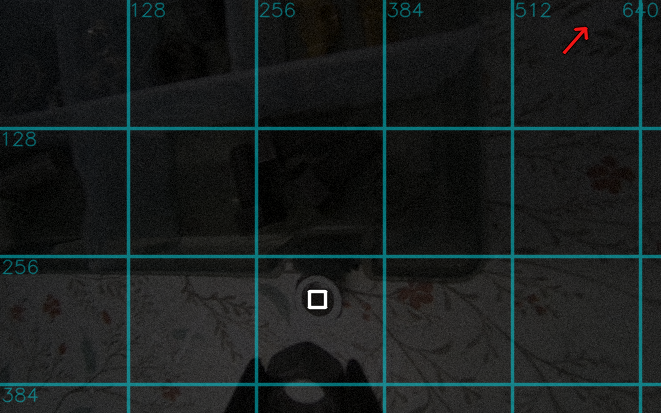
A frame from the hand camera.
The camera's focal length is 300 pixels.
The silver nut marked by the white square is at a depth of 15.9 centimeters.
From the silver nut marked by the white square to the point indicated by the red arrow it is 16.1 centimeters.
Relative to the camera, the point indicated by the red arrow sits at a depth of 13.1 centimeters.
